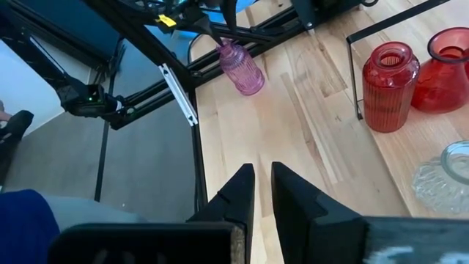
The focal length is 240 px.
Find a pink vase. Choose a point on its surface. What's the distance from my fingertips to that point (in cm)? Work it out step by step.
Where the fingertips would meet: at (261, 172), depth ≈ 10.9 cm
Pink vase: at (239, 68), depth ≈ 45.8 cm
Ahead = object depth - fingertip depth = 45.8 - 10.9 = 34.9 cm
Right of the fingertips ≈ -0.8 cm
Down from the fingertips ≈ -14.1 cm
Distance = √(ahead² + right² + down²) = √(34.9² + (-0.8)² + (-14.1)²) = 37.6 cm
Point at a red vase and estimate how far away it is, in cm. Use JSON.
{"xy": [442, 88], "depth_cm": 27.8}
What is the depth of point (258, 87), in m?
0.508
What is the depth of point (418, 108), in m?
0.314
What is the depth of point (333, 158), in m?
0.388
